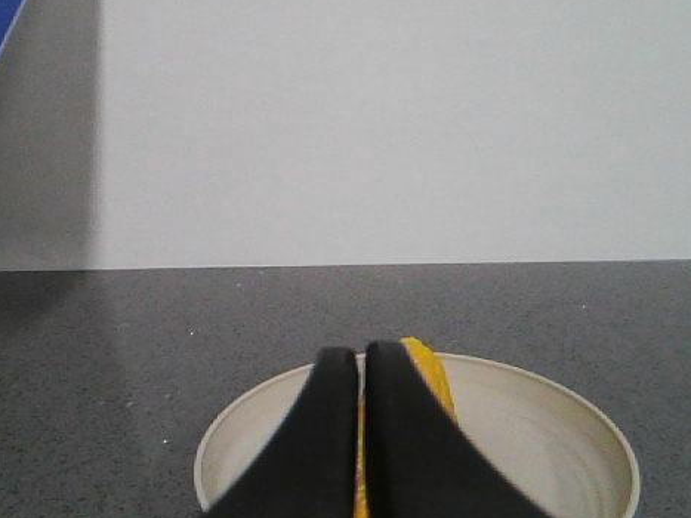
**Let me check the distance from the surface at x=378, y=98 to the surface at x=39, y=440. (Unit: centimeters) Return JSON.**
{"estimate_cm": 39.7}

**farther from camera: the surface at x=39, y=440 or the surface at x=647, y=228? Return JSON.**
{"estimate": "surface at x=647, y=228"}

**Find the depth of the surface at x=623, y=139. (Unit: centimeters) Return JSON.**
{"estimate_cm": 66.0}

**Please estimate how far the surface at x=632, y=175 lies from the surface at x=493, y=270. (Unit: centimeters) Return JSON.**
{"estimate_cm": 15.9}

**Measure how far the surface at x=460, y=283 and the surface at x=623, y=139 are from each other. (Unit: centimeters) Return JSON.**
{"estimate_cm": 20.6}

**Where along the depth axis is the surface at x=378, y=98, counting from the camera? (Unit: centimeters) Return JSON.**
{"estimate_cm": 65.3}

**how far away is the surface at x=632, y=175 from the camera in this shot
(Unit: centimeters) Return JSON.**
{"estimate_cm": 66.9}

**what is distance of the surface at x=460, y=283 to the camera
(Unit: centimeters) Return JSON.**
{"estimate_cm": 62.1}

